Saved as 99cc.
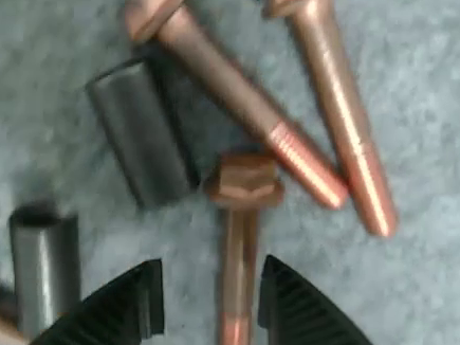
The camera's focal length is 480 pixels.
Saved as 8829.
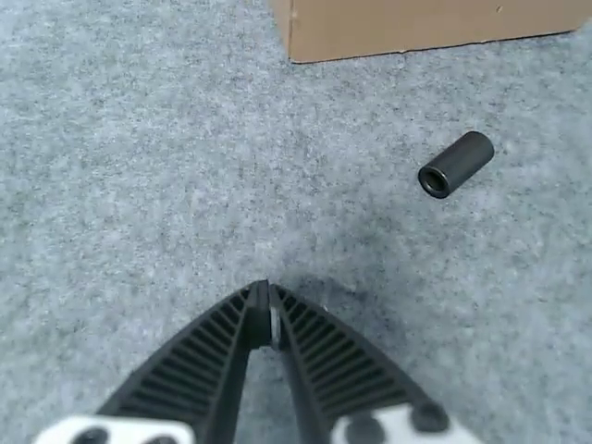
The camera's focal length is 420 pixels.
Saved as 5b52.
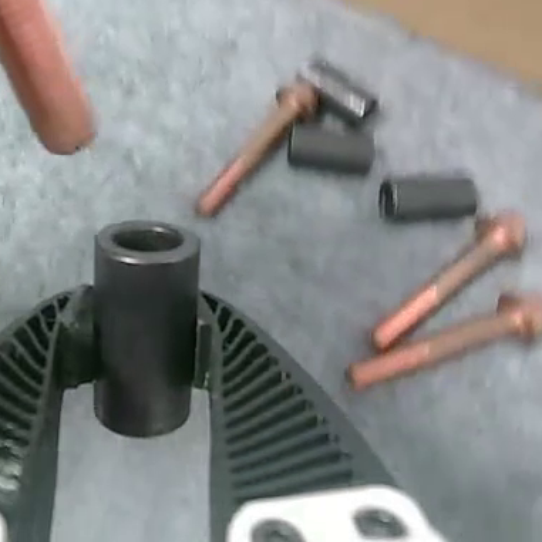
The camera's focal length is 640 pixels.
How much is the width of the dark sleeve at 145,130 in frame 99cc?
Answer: My estimate is 1.7 cm.
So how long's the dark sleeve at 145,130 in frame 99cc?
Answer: Maybe 3.5 cm.
